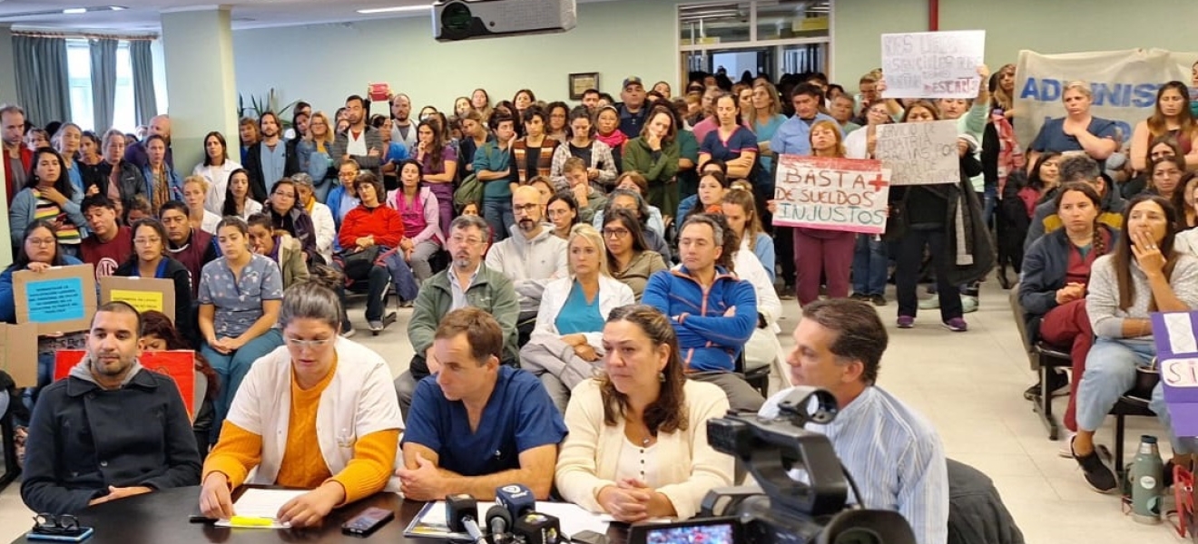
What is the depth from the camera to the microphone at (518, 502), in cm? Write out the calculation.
Edges: (495, 502), (536, 502)
Actual size parallel to the image plane ~ 9.0 cm
Apparent size = 536 - 495 = 41 px
Focal length ~ 1140 px
Distance from the camera = focal length * actual size / apparent size = 1140 * 9.0 / 41 = 250.2 cm
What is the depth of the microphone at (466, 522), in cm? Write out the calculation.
Edges: (461, 494), (473, 543)
Actual size parallel to the image plane ~ 11.7 cm
Apparent size = sqrt((473 - 461)**2 + (543 - 494)**2) = 50 px
Distance from the camera = focal length * actual size / apparent size = 1140 * 11.7 / 50 = 266.8 cm
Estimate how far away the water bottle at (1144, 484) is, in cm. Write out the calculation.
Edges: (1145, 435), (1145, 523)
Actual size parallel to the image plane ~ 32.1 cm
Apparent size = 523 - 435 = 88 px
Distance from the camera = focal length * actual size / apparent size = 1140 * 32.1 / 88 = 415.8 cm
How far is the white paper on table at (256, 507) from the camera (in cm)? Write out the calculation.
Edges: (215, 523), (309, 491)
Actual size parallel to the image plane ~ 25.4 cm
Apparent size = sqrt((309 - 215)**2 + (523 - 491)**2) = 99 px
Distance from the camera = focal length * actual size / apparent size = 1140 * 25.4 / 99 = 292.5 cm
